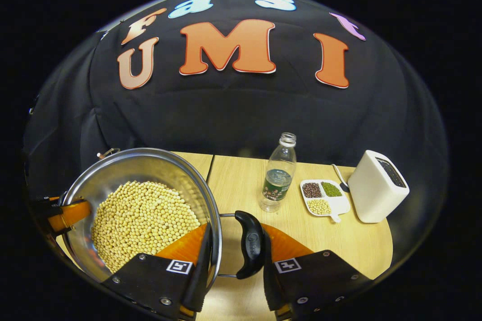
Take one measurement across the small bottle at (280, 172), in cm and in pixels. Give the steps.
Real size ≈ 5.8 cm
Opposite edges: (265, 168), (293, 176)
Size in pixels = √((293 - 265)² + (176 - 168)²) = 29 px
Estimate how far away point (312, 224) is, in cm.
32.4
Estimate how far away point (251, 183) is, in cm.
47.3
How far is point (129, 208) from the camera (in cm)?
19.4
